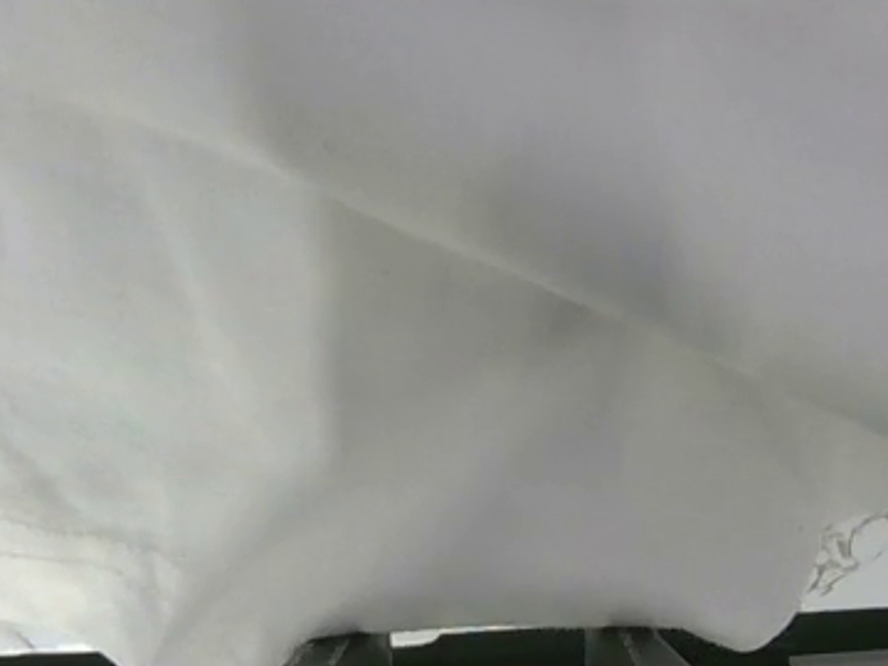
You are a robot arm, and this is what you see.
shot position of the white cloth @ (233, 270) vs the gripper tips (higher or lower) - higher
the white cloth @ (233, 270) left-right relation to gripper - left
